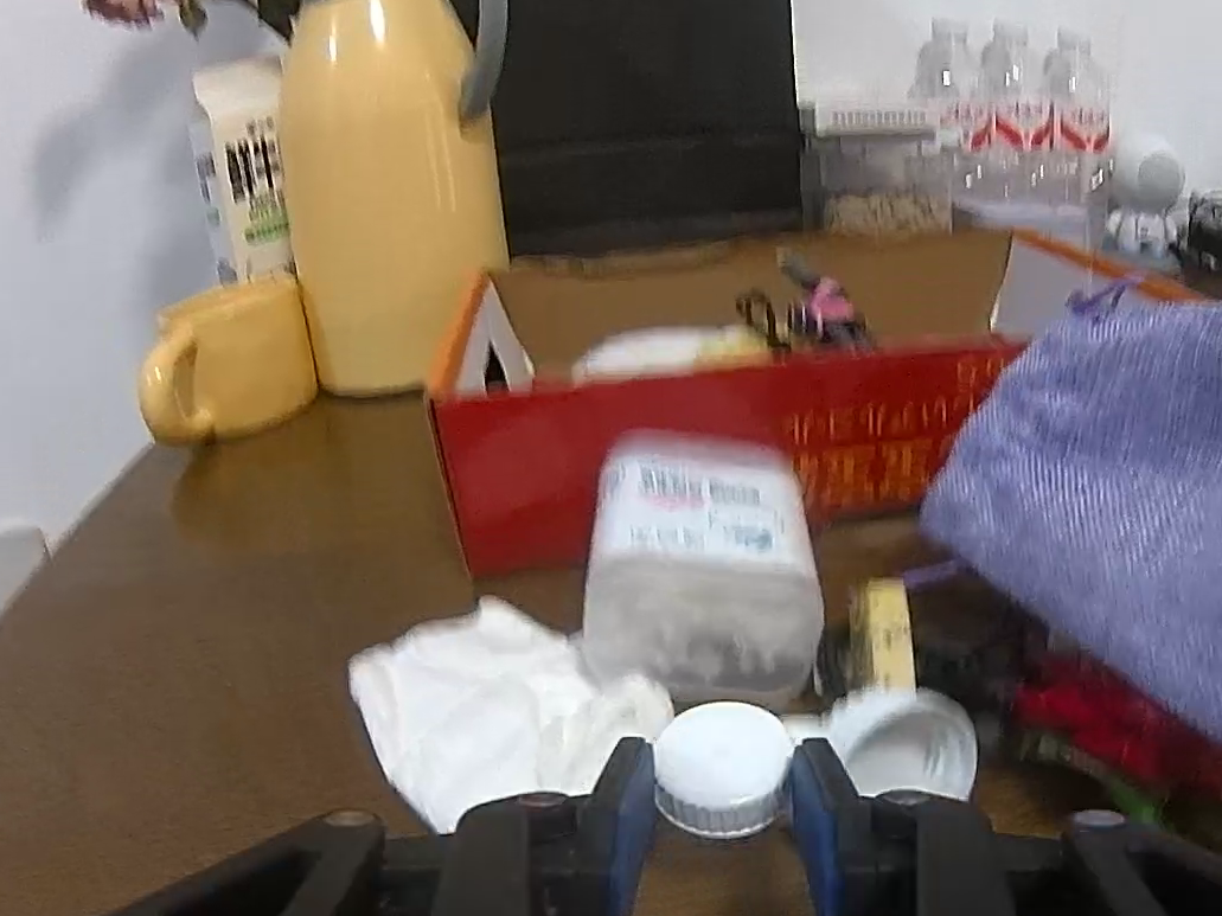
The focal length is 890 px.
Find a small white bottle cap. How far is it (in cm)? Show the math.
Location: (721, 780)
Edge pixels: (723, 702), (723, 839)
Size in the image = 839 − 702 = 137 px
True size ≈ 2.3 cm
Depth = focal length × true size / size in the image = 890 × 2.3 / 137 = 14.9 cm
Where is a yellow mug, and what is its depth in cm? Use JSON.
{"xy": [229, 363], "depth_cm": 45.7}
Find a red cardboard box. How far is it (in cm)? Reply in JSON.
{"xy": [524, 479], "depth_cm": 29.2}
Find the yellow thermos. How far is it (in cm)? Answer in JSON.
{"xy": [389, 179], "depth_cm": 45.5}
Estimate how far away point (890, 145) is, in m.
0.602
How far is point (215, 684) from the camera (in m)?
0.265
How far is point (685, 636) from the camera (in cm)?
23.4
